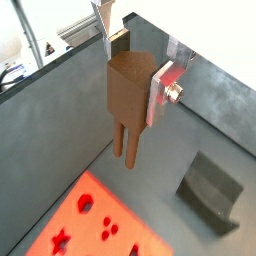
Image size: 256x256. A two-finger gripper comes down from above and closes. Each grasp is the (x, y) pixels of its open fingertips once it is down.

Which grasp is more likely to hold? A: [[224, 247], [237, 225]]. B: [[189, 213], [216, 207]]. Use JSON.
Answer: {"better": "B", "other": "off_balance"}

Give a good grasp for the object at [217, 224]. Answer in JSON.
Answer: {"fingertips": [[198, 221], [207, 199]]}

